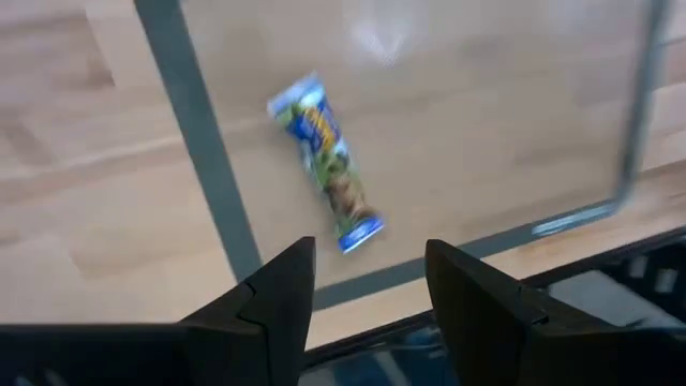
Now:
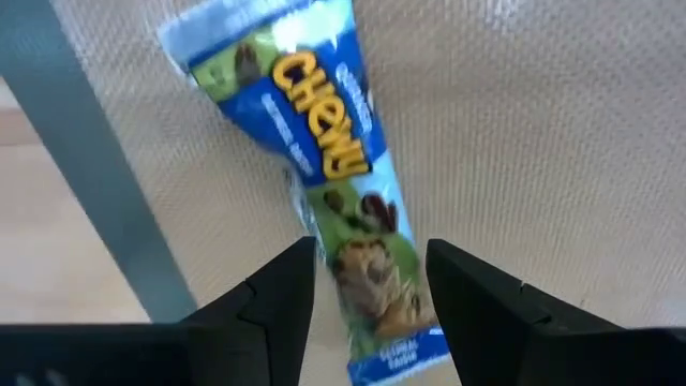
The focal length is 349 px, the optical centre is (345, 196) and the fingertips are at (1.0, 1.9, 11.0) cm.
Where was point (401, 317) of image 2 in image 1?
[357, 206]
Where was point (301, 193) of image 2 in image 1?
[310, 158]
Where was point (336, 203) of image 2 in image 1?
[325, 159]
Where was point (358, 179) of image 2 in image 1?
[334, 146]
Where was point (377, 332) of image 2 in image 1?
[349, 216]
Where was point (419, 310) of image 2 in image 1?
[364, 201]
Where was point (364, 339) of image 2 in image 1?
[343, 219]
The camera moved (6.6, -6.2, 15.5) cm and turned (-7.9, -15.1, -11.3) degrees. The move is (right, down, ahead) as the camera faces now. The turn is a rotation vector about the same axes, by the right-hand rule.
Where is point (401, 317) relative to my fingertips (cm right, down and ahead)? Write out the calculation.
Same point in image 1: (357, 206)
Lens distortion: small
Corrected for the turn = (357, 206) rotated by (7.9, 15.1, 11.3) degrees = (455, 169)
Disparity in y = 169 - 317 = -148 px
Pixels from centre = 169 - 196 = -27 px
Depth = (focal length · move down - pixels from centre · move ahead) / disparity = (349 · (-6.2) - (-27) · 15.5) / (-148) = (-2163.8 - (-418.5)) / (-148) = -1745.3 / (-148) = 11.8 cm
Right of the camera = (x - centre x) · depth / focal length = (401 - 345) · 11.8 / 349 = 1.9 cm
Down from the camera = (y - centre y) · depth / focal length = (317 - 196) · 11.8 / 349 = 4.1 cm
From the fingertips = (right, down, depth) - fingertips = (1.9, 4.1, 11.8) - (1.0, 1.9, 11.0) = (0.9, 2.2, 0.8) cm
Would closing now pinch that exact spot? no
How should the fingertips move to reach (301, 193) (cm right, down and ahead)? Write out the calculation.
Same point in image 1: (310, 158)
Lens distortion: small
Corrected for the turn = (310, 158) rotated by (7.9, 15.1, 11.3) degrees = (416, 110)
Disparity in x = 416 - 301 = 115 px
Pixels from centre = 416 - 345 = 71 px
Depth = (focal length · move right - pixels from centre · move ahead) / disparity = (349 · 6.6 - 71 · 15.5) / 115 = (2303.4 - 1100.5) / 115 = 1202.9 / 115 = 10.5 cm
Right of the camera = (x - centre x) · depth / focal length = (301 - 345) · 10.5 / 349 = -1.3 cm
Down from the camera = (y - centre y) · depth / focal length = (193 - 196) · 10.5 / 349 = -0.1 cm
From the fingertips = (right, down, depth) - fingertips = (-1.3, -0.1, 10.5) - (1.0, 1.9, 11.0) = (-2.3, -2.0, -0.5) cm
Would closing now pinch that exact spot? no
